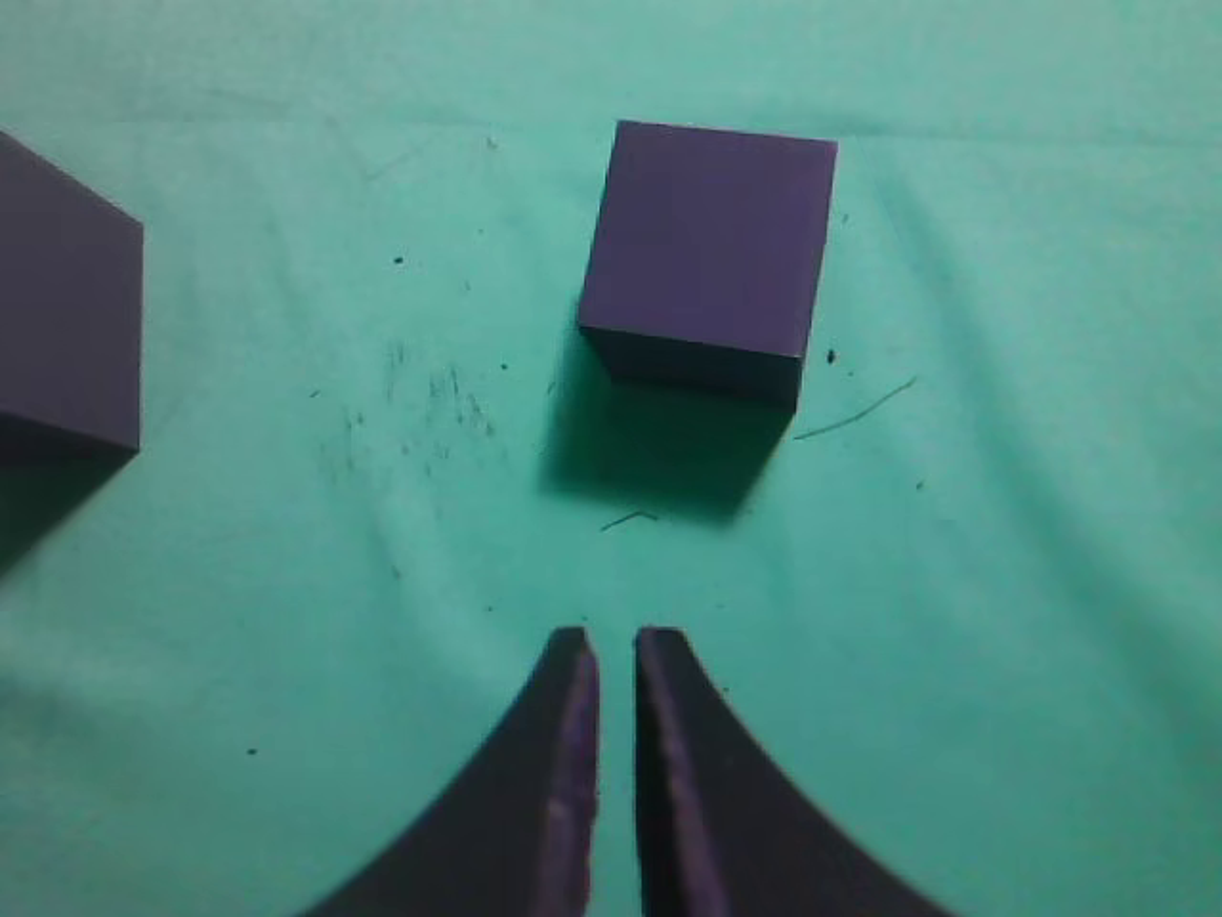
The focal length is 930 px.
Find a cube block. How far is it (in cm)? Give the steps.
Pixel: (707, 258)
Edge pixels: (681, 387), (731, 132)
Span in the image = sqrt((731 - 681)^2 + (387 - 132)^2) = 260 px
Physical span: about 7.0 cm
Depth = focal length * physical span / span in the image = 930 * 7.0 / 260 = 25.0 cm
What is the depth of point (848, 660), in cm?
25.5
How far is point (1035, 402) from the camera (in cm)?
26.4
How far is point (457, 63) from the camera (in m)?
0.323
